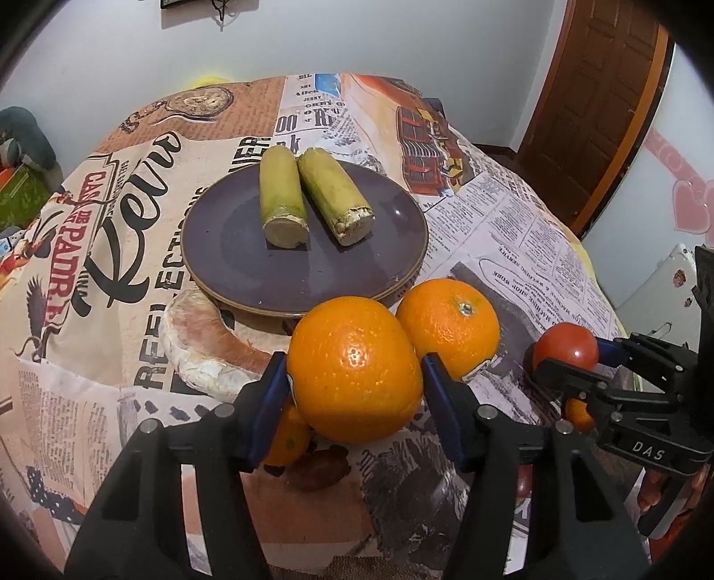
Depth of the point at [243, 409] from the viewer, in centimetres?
That's 7.6 cm.
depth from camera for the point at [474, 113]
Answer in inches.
Close to 56.4 in.
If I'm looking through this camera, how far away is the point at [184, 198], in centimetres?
That's 22.9 cm.
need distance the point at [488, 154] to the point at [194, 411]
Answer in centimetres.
About 224.2 cm.
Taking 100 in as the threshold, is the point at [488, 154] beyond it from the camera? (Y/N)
N.
